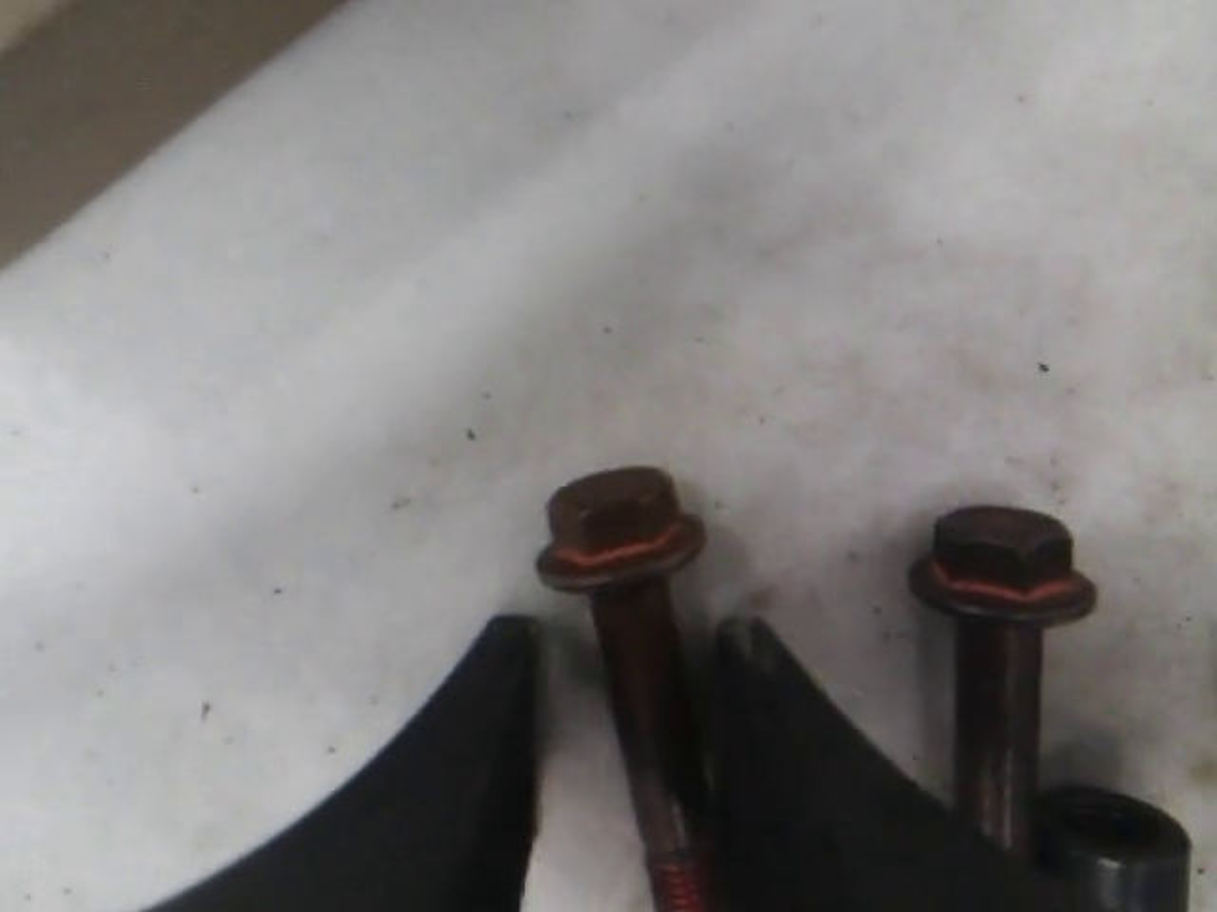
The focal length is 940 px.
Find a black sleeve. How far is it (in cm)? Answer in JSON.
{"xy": [1115, 836], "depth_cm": 11.5}
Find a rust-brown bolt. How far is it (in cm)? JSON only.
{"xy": [615, 525], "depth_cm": 10.5}
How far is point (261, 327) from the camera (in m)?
0.114
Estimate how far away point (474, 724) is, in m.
0.087
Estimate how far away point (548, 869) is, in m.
0.125
